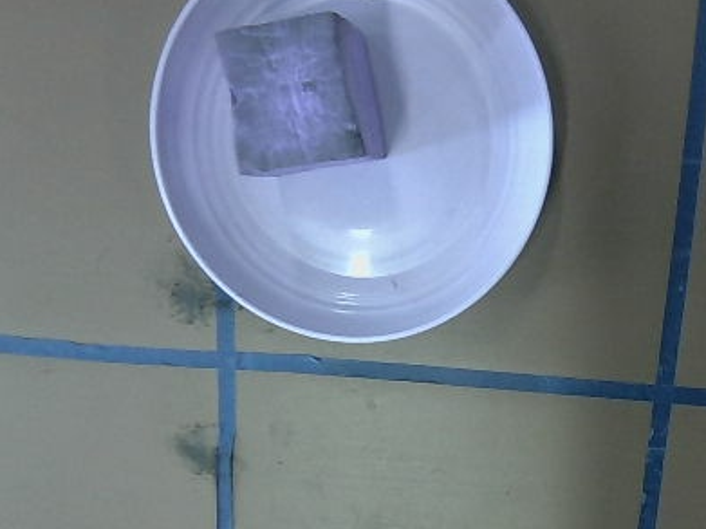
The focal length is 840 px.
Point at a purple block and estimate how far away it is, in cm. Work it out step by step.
Position in the image: (306, 109)
Endpoints: (288, 18), (314, 167)
Span in pixels = √((314 − 288)² + (167 − 18)²) = 151 px
Actual span ≈ 6.4 cm
Distance from the camera = focal length × actual span / span in pixels = 840 × 6.4 / 151 = 35.6 cm
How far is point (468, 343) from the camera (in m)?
0.45
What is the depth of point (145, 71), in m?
0.43
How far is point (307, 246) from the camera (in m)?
0.44
